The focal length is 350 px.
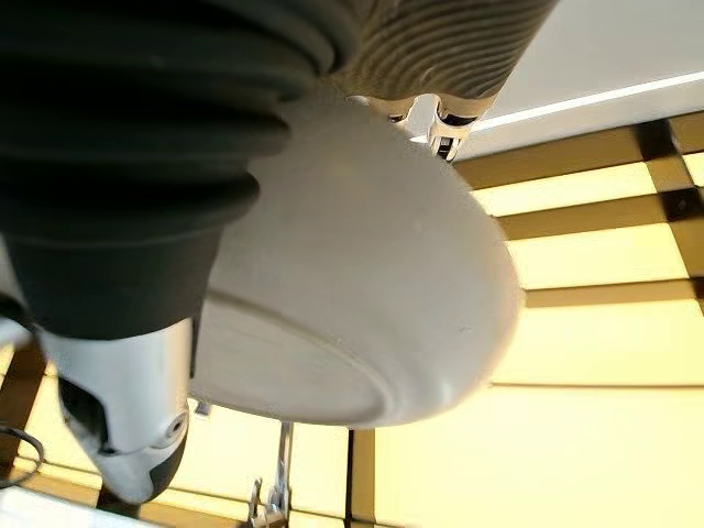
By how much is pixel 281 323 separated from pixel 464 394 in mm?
82

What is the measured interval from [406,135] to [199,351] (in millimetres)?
108

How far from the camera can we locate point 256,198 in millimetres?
72

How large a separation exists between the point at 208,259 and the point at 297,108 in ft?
0.128

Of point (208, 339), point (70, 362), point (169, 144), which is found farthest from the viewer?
point (208, 339)

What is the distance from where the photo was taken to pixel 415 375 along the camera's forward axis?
125 millimetres

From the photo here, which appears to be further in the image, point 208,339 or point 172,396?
point 208,339

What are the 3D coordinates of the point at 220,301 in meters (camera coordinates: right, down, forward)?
(-0.034, 0.006, 0.104)

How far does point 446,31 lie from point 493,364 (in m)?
0.113

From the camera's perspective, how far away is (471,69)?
10.7 cm

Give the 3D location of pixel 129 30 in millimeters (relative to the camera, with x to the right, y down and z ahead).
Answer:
(-25, -30, 41)

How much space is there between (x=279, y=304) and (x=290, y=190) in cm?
3.3

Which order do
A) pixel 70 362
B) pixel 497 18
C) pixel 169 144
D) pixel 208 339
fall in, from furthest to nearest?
pixel 208 339, pixel 497 18, pixel 70 362, pixel 169 144

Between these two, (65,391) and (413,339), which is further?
(413,339)

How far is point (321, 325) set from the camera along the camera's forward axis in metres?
0.106

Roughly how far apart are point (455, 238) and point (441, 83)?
0.168ft

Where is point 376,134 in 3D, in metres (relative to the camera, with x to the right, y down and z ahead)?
(0.010, -0.035, 0.084)

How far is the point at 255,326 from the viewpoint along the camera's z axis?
111mm

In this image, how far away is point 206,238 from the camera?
0.065 m

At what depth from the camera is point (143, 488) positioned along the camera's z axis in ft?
0.349

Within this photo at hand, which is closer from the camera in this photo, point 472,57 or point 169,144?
point 169,144

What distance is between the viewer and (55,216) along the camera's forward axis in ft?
0.165

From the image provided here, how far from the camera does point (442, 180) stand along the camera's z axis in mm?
96
